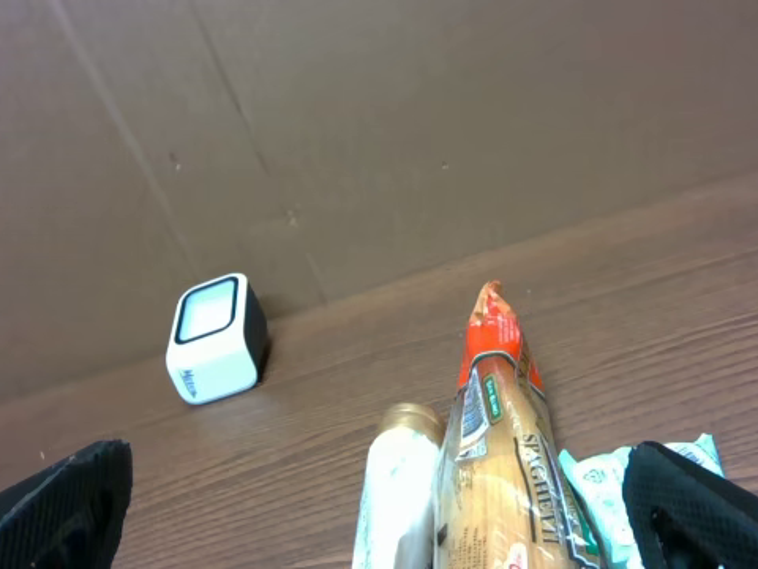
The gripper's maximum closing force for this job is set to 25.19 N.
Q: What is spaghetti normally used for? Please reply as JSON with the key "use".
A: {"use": "cooking and eating as pasta"}
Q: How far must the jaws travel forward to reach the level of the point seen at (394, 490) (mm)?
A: ~136 mm.
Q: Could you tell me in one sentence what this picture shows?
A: A wooden surface holds a small white cube-shaped device, a pack of spaghetti, a white cylindrical item with a gold-coloured end and a pale teal-and-white packet, with two black gripper fingers at the edges.
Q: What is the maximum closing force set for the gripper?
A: The maximum closing force is set to 25.19 N.
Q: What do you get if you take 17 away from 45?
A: It's 28.
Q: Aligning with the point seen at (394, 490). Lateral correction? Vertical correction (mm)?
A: 9 mm right / 150 mm down.
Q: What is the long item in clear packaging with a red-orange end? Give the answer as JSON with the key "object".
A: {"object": "pack of spaghetti"}
